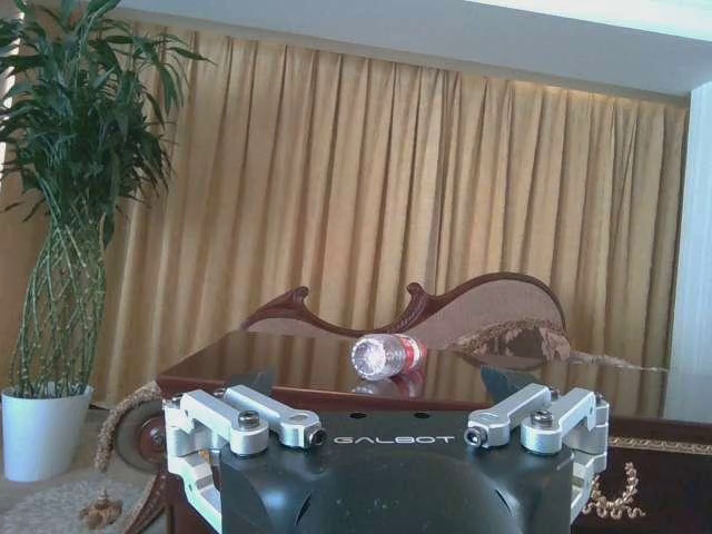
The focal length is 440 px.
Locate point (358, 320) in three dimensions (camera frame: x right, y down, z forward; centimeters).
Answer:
(0.4, 30.1, 271.4)

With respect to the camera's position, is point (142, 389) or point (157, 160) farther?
point (157, 160)

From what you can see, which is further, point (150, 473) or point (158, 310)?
point (158, 310)

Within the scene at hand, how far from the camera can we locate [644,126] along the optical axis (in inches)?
116.66

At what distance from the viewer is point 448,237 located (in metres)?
2.81

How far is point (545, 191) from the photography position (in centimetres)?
288.0

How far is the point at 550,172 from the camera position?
2885mm

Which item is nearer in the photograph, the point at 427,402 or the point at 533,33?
the point at 427,402

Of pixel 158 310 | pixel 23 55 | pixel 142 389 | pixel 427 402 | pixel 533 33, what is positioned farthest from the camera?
pixel 158 310

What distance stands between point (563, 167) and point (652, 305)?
1.11 metres

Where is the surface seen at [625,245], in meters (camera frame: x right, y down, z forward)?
(1.815, -0.183, 2.952)

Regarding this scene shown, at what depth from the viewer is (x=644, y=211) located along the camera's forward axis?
9.641 feet

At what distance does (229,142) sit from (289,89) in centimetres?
50.1

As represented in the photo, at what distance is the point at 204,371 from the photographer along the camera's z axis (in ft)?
1.89

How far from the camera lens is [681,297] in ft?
7.99

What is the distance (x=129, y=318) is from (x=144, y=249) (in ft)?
1.37

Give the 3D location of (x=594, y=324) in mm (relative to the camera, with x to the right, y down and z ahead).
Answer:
(1542, 340, 2842)

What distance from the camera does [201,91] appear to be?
266.4 centimetres

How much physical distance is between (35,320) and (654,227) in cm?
359.5

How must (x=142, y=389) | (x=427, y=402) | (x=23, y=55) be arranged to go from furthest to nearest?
(x=23, y=55) → (x=142, y=389) → (x=427, y=402)

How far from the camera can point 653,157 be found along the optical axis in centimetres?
294.8

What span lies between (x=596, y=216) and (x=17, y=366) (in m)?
3.30

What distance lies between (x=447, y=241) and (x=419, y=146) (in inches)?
24.92
